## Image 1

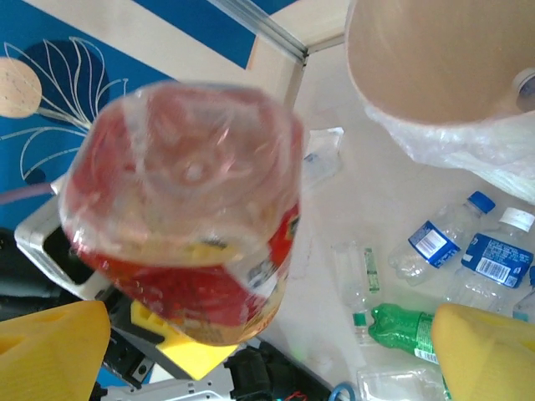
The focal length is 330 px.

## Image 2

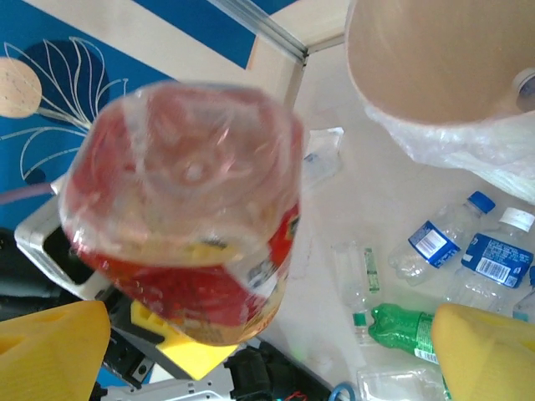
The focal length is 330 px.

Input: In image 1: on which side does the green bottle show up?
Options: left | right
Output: right
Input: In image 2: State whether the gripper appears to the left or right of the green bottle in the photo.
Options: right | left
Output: left
